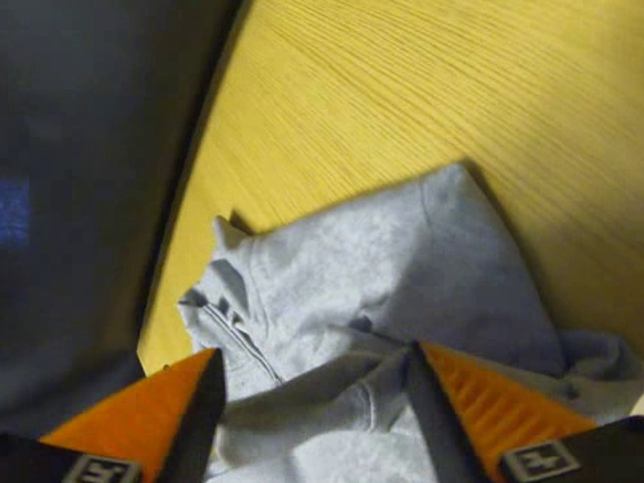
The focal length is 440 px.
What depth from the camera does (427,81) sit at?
0.236 metres

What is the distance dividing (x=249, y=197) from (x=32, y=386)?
46.4 cm

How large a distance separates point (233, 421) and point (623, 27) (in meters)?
0.260

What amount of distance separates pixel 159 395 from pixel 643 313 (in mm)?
205

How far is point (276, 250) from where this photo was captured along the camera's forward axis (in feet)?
1.021

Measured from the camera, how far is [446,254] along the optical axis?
0.211 m

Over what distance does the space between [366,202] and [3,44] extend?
0.301m

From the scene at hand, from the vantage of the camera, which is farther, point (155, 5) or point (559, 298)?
point (155, 5)

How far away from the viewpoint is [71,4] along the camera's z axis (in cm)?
22.9

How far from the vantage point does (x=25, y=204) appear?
33.2 centimetres

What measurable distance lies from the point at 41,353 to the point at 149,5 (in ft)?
1.621

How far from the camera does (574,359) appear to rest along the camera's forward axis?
0.171m

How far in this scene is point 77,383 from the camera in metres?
0.547

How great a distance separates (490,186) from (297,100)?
0.186 meters

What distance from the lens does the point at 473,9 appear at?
0.659 feet

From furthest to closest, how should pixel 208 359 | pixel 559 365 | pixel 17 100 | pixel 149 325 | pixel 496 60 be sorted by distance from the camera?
pixel 149 325, pixel 17 100, pixel 496 60, pixel 559 365, pixel 208 359

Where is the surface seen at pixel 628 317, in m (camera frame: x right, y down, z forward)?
(0.147, 0.048, 0.166)

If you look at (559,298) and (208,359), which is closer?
(208,359)

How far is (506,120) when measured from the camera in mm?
203

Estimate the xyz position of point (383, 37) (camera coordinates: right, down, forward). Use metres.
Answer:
(0.043, -0.153, 0.254)

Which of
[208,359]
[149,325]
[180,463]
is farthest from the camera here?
[149,325]

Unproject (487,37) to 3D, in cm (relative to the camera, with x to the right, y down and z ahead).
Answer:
(9.5, -12.5, 20.0)

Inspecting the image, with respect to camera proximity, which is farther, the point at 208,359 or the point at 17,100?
the point at 17,100
